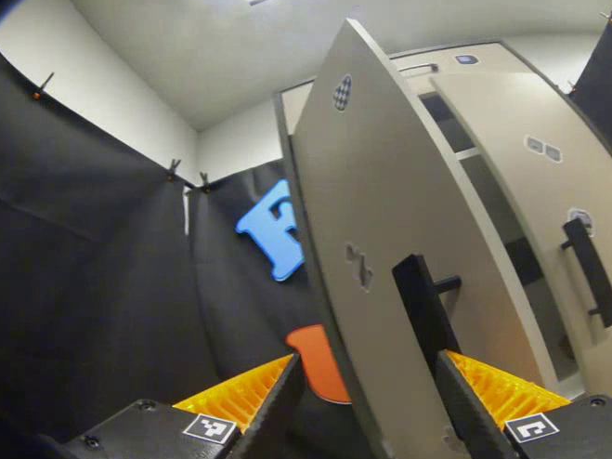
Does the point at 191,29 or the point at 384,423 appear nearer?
the point at 384,423

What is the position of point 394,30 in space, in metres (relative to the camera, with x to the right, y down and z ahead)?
(0.443, -1.388, 1.373)

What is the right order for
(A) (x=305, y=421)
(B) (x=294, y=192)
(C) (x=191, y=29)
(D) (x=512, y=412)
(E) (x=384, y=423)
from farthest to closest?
(C) (x=191, y=29) > (A) (x=305, y=421) > (B) (x=294, y=192) > (E) (x=384, y=423) > (D) (x=512, y=412)

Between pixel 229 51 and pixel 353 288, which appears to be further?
pixel 229 51

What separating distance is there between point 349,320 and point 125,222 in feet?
2.402

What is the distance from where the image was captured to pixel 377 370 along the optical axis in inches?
11.24

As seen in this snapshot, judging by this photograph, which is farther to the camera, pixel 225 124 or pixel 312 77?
pixel 225 124

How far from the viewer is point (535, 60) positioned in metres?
1.167

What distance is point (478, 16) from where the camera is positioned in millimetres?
1204

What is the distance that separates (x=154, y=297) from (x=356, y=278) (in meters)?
0.689

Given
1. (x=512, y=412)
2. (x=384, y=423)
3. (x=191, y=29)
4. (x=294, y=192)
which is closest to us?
(x=512, y=412)

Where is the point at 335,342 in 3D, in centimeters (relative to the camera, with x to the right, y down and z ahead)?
(3.3, 17.0, 36.8)

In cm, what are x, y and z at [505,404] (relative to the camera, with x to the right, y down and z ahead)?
(6.2, 7.1, 6.7)

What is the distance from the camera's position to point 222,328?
86.2 cm

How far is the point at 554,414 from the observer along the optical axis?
0.047 metres

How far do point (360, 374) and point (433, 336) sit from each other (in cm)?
23.8

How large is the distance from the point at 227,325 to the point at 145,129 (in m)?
1.157

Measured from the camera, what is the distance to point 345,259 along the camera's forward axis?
0.323 metres

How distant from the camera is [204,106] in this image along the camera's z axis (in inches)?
65.36

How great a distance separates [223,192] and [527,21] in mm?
2394

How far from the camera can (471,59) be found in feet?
1.435

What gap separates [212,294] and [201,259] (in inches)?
5.47

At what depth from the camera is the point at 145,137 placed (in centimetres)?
129.4
